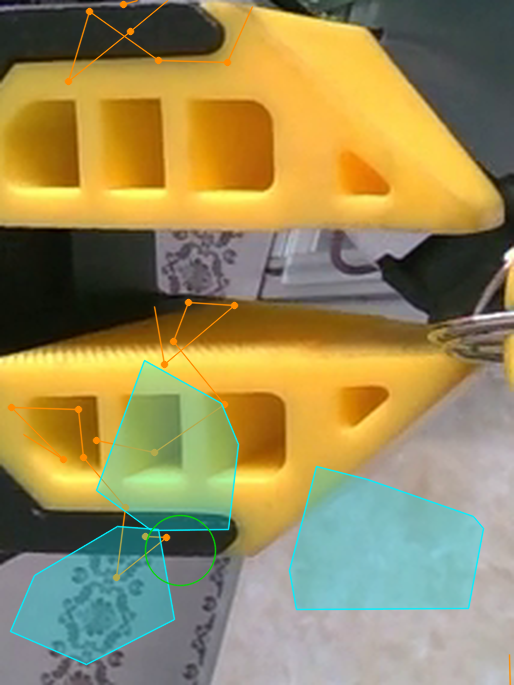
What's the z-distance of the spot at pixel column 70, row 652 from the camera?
29.7 inches.
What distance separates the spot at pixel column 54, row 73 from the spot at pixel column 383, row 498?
23.4 inches.
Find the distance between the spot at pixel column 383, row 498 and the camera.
26.7 inches.
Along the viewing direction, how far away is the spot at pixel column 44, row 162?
4.7 inches.
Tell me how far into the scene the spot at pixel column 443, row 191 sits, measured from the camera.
4.2 inches.
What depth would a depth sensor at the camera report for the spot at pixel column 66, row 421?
5.0 inches.
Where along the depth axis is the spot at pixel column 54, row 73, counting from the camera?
4.4 inches.
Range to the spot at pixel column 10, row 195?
4.5 inches.
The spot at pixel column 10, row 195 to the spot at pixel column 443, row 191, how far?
2.0 inches.
